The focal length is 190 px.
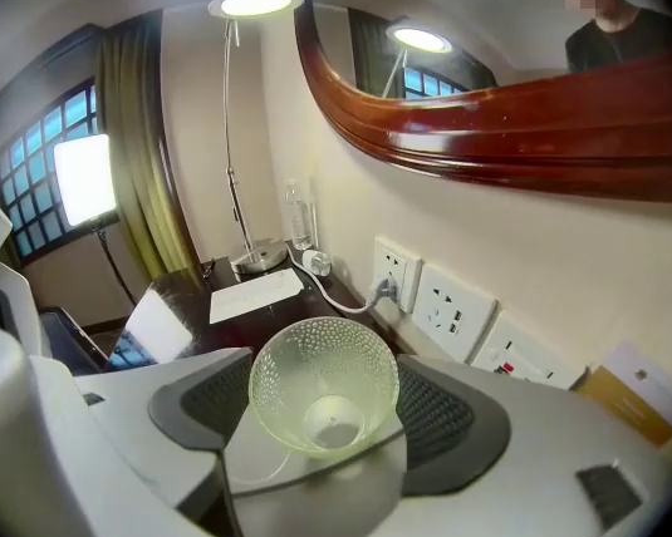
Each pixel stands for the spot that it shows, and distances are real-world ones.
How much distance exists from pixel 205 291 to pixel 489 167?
1.860 feet

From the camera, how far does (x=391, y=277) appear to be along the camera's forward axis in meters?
0.270

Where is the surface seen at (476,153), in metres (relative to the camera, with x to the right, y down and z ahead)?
(0.101, -0.079, 0.104)

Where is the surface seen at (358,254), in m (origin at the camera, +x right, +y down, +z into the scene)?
(0.044, -0.028, 0.367)

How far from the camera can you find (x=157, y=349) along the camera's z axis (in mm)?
263

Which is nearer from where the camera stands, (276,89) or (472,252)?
(472,252)

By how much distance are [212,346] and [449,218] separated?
15.45 inches

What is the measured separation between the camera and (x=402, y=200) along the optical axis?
222 mm

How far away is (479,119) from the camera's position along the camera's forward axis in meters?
0.092

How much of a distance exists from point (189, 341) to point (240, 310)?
119 millimetres

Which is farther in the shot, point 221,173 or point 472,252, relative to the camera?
point 221,173

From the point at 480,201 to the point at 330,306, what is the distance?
0.965 feet

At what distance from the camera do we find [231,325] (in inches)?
12.83

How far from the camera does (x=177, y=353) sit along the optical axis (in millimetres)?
262

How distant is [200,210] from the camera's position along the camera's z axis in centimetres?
92.7

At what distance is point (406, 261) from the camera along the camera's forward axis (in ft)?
0.778

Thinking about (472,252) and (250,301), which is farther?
(250,301)

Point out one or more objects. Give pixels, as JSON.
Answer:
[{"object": "pale green dimpled glass cup", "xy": [324, 372]}]
